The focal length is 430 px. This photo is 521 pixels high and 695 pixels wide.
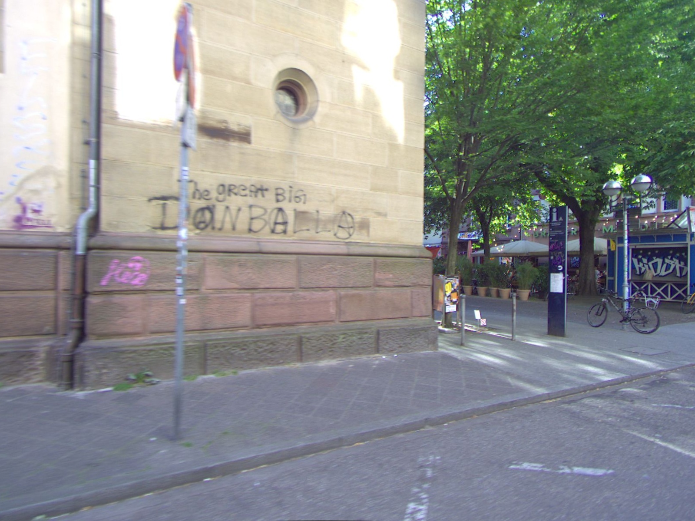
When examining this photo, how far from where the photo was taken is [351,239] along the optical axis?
6.85m

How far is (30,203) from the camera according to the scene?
491 cm

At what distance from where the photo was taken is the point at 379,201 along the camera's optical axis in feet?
23.2

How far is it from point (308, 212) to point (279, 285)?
116cm

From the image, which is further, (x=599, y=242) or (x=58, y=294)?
(x=599, y=242)

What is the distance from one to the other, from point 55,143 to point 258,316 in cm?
323

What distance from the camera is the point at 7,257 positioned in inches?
184

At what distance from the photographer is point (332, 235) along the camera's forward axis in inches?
260

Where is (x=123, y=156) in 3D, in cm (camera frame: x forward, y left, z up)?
(498, 267, 119)

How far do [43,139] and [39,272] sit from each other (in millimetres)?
1535

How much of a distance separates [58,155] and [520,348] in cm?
764

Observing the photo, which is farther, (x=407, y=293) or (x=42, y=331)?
(x=407, y=293)

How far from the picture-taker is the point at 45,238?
16.3 feet

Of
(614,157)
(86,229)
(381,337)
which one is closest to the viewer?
(86,229)

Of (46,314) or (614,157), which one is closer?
(46,314)

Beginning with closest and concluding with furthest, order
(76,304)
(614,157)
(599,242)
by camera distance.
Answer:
1. (76,304)
2. (614,157)
3. (599,242)

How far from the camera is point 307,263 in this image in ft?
20.4

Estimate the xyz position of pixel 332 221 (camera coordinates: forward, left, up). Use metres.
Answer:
(6.59, 0.23, 0.58)

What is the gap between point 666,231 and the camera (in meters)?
18.9

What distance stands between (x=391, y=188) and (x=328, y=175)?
1.22m

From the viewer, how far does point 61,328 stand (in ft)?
16.0

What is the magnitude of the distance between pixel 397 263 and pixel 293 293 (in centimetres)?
195

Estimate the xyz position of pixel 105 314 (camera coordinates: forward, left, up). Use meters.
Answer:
(4.82, 2.80, -0.60)
